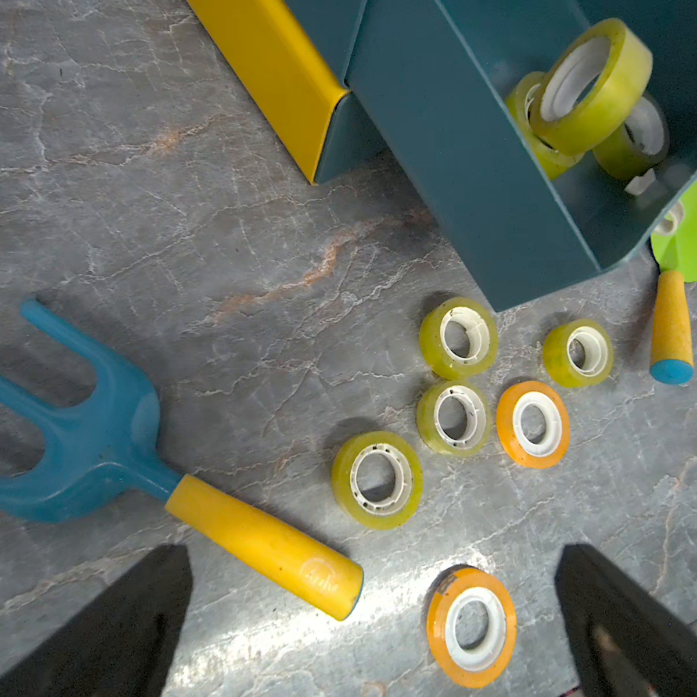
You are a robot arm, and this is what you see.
Please report the up or down distance, in the wrist camera image, between the gripper's pointing line and the toy trowel located at (684, 236). (in centimeters) -> 1.0 centimetres up
How far across, left or right, is the toy trowel located at (684, 236) from the jaws? (in centimeters) -> 28.4 centimetres to the right
In this picture, the yellow strip located at (270, 51) is left of the gripper or right? -> left
How far does the arm still need to advance before the fingertips are even with the yellow strip located at (270, 51)? (in centimeters) -> 17.9 centimetres
How far is it, along the gripper's heading, from the fingertips to the toy trowel located at (684, 236)? (in centimeters) -> 28.9 centimetres
Going by the picture from the wrist, should the gripper shift up or shift down to point at the yellow strip located at (270, 51)? -> up
